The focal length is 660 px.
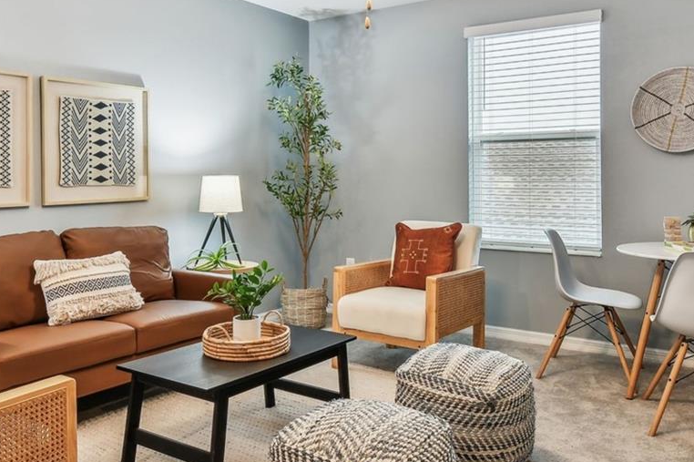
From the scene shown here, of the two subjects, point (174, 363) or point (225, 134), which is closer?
point (174, 363)

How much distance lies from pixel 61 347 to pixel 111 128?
1669 millimetres

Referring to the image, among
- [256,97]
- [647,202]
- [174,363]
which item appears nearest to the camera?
[174,363]

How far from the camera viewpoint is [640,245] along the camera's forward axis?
3.86 m

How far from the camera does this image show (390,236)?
5473 mm

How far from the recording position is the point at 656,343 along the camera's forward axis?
4.42 metres

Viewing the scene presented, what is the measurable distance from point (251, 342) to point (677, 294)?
6.44ft

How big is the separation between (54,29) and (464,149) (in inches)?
119

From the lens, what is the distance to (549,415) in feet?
11.2

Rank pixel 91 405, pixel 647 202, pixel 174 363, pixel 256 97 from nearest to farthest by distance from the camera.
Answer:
pixel 174 363 → pixel 91 405 → pixel 647 202 → pixel 256 97

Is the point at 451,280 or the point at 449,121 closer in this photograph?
the point at 451,280

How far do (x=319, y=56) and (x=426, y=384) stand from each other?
373 centimetres

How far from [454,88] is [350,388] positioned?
8.42 feet

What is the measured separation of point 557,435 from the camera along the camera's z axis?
3176 millimetres

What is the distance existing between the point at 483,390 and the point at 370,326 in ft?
4.88

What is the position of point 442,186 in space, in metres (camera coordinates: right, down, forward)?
(0.74, -0.37, 5.19)

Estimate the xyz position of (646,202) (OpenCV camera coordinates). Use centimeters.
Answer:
(196, -20, 439)

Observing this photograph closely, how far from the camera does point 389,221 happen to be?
5458 mm

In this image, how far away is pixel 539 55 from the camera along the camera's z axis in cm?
472

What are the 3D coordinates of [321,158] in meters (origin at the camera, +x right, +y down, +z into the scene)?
(-0.21, -0.61, 5.37)

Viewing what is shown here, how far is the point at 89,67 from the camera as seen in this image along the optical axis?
4.03 metres

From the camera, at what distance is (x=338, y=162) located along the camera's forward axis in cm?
564

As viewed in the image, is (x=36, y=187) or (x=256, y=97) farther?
(x=256, y=97)
